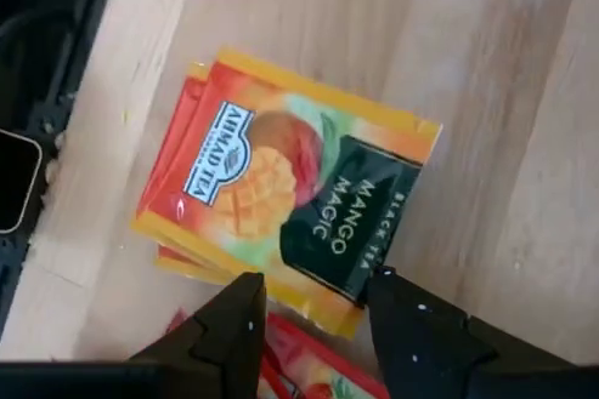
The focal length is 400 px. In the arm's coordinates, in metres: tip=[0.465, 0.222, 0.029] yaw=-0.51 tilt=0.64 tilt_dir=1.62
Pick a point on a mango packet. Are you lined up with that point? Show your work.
Mango packet: at (290, 211)
Where the gripper would land if lowered vertically: (323, 282)
Error right in the image ≈ -0.009 m
Error up in the image ≈ 0.022 m
Image right, in the arm's axes = (cos(yaw), sin(yaw)) = (cos(-0.51), sin(-0.51)) = (0.873, -0.488)
Image up, in the arm's axes = (-sin(yaw), cos(yaw)) = (0.488, 0.873)
Move = error right · image right + error up · image up = -0.009 · (0.873, -0.488) + 0.022 · (0.488, 0.873) = (0.003, 0.024) m
New position = tip + move = (0.465, 0.222) + (0.003, 0.024) = (0.468, 0.246) m
Distance to move = √(0.003² + 0.024²) = 0.024 m
Lined up (within 0.02 m)? 0.024 ≥ 0.02, so no
